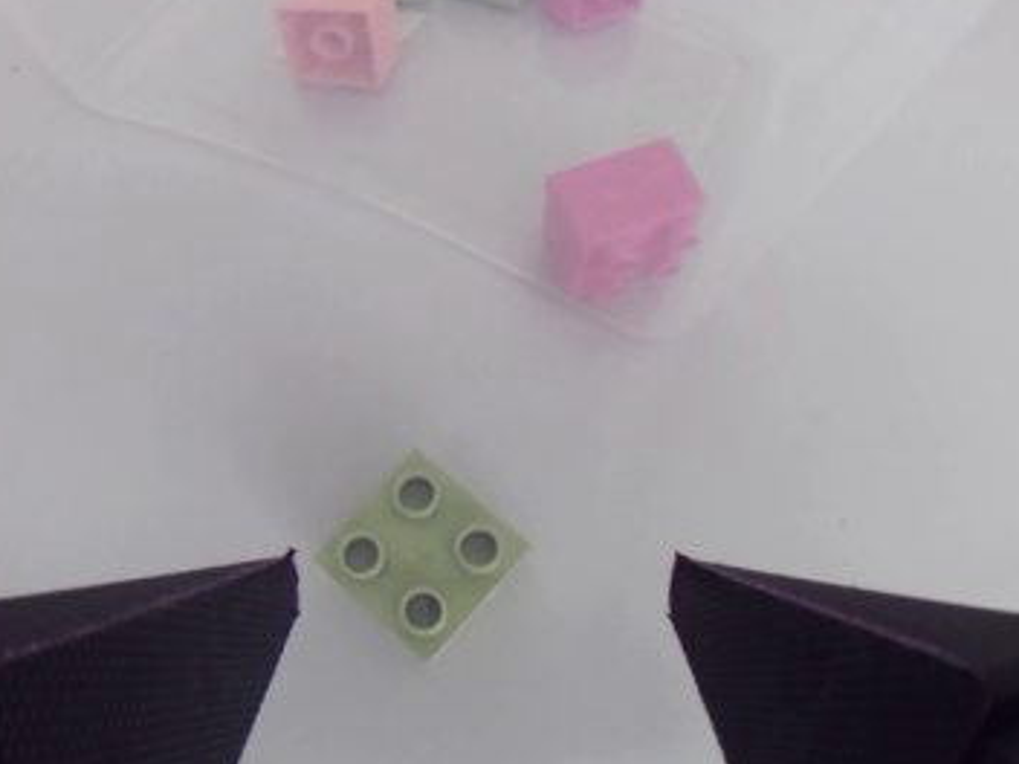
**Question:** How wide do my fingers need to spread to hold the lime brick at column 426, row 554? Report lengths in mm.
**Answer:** Approximately 31mm.

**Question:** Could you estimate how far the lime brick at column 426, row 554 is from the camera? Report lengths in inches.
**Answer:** Approximately 4.9in.

